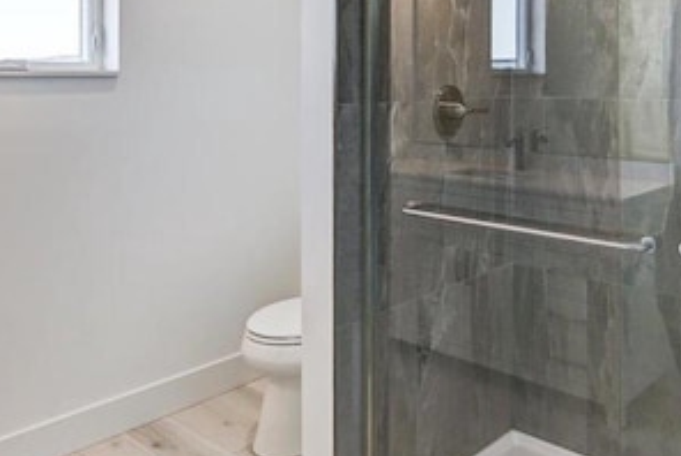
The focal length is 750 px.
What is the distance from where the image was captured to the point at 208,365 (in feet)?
9.96

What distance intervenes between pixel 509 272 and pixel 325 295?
65cm

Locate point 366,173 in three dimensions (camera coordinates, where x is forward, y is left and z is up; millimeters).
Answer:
(2009, -67, 145)

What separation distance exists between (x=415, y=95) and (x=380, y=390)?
0.82 m

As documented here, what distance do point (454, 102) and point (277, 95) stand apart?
1.17 meters

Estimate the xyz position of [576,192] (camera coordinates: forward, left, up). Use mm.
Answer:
(2201, -670, 104)

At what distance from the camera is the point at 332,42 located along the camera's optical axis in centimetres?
189

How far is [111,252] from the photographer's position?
2.66 metres

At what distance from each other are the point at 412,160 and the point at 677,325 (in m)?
0.81

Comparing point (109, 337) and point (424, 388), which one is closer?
point (424, 388)

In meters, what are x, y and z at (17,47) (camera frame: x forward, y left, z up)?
(2.42, 1.08, 0.60)

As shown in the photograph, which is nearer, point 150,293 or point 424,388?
point 424,388

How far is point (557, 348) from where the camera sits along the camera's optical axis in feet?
7.74

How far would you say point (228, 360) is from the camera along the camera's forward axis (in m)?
3.11

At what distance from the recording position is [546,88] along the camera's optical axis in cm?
225

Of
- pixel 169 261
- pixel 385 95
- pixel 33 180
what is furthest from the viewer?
pixel 169 261

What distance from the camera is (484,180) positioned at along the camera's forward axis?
2.24 meters

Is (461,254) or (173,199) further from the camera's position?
(173,199)

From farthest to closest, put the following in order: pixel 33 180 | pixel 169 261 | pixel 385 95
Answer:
pixel 169 261 > pixel 33 180 > pixel 385 95

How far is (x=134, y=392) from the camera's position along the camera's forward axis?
9.10 feet

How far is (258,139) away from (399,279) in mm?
1252

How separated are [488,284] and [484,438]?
0.52 metres

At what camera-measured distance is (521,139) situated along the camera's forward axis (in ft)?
7.49
